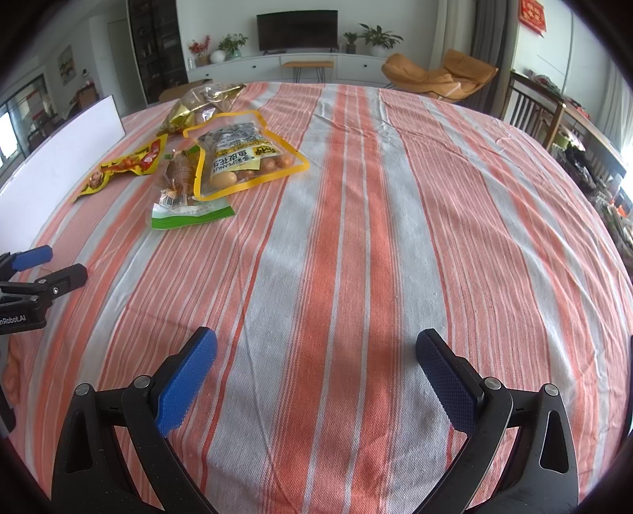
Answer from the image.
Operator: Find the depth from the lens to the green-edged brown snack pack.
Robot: approx. 0.163 meters
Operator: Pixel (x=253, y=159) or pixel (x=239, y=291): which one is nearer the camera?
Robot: pixel (x=239, y=291)
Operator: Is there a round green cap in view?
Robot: no
